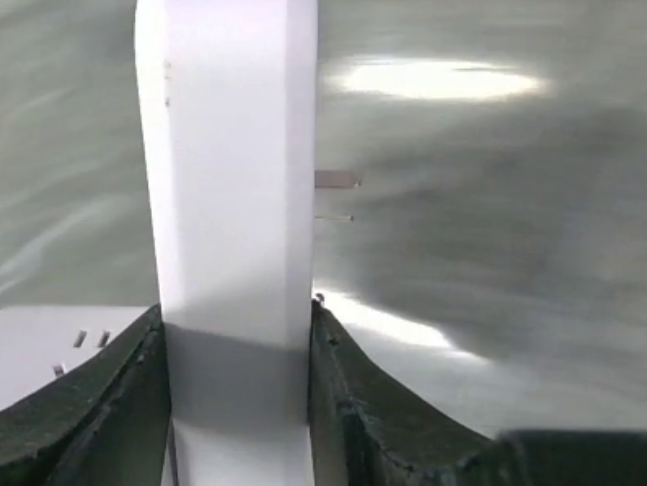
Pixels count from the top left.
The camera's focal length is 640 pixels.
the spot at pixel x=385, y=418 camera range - 8 cm
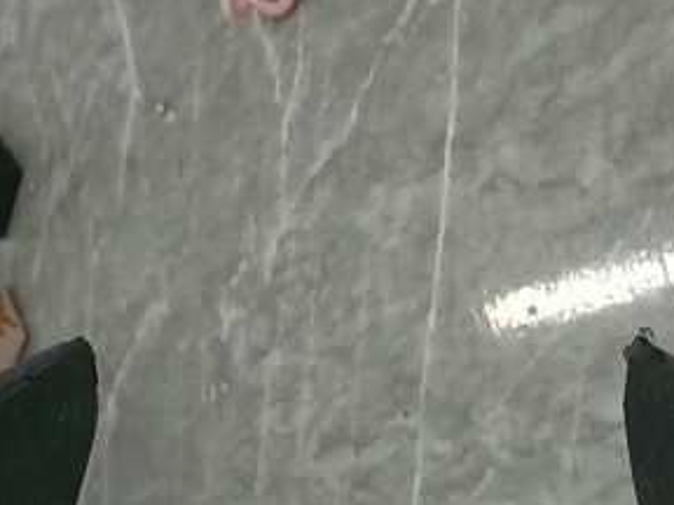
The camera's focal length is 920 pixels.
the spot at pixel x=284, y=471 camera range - 46 cm
